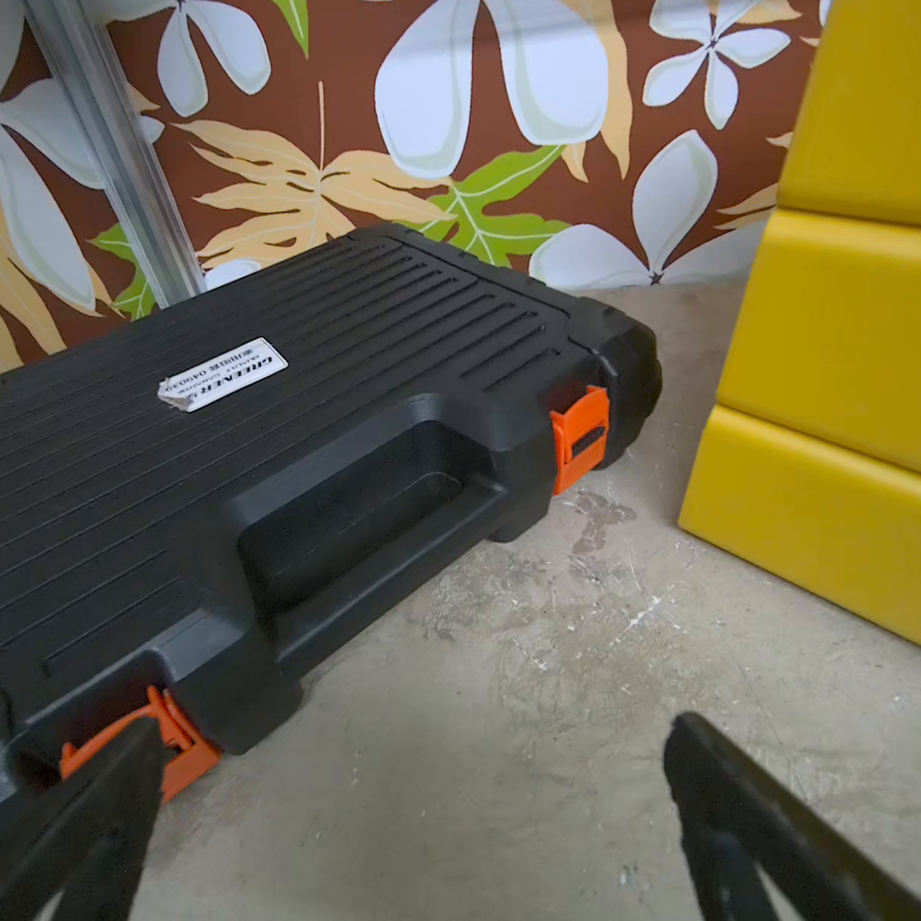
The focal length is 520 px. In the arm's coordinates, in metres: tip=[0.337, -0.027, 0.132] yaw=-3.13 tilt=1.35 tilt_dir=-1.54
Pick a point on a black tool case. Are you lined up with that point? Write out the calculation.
Black tool case: pixel (248, 478)
Going straight down, the gripper lands at: (463, 911)
Gap right in the picture ≈ -0.080 m
Gap up in the picture ≈ 0.125 m
Picture right, in the arm's axes = (cos(yaw), sin(yaw)) = (cos(-3.13), sin(-3.13)) = (-1.000, -0.012)
Picture up, in the arm's axes = (-sin(yaw), cos(yaw)) = (0.012, -1.000)
Move = gap right * picture right + gap up * picture up = -0.080 * (-1.000, -0.012) + 0.125 * (0.012, -1.000) = (0.082, -0.124) m
Target = tip + move = (0.337, -0.027) + (0.082, -0.124) = (0.419, -0.151) m
Distance to move = sqrt(0.082^2 + (-0.124)^2) = 0.149 m
Lined up (within 0.02 m)? 0.149 >= 0.02, so no
